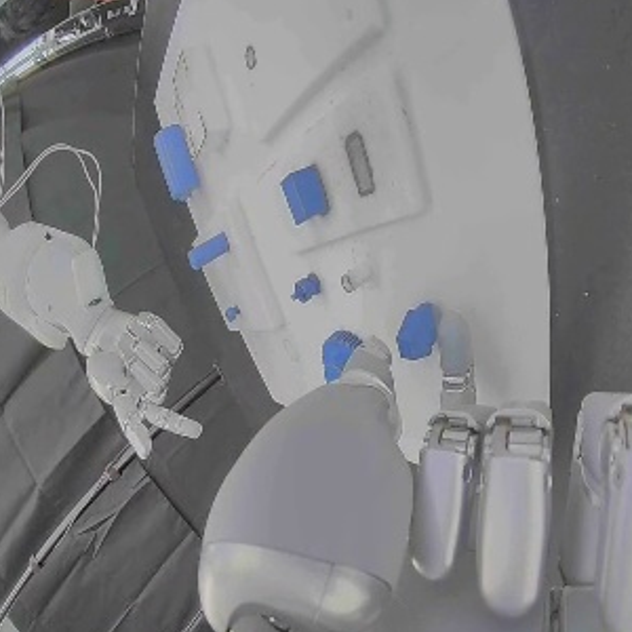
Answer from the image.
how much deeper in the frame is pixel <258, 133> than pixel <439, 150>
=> My estimate is 3.1 inches.
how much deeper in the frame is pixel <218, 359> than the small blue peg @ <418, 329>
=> My estimate is 23.0 inches.
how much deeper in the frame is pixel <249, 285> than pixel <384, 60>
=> My estimate is 7.1 inches.
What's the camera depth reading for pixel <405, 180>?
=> The camera is 4.6 inches from pixel <405, 180>.
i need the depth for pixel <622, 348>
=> It's about 2.7 inches away.
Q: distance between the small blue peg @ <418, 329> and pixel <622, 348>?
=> ~3.7 inches
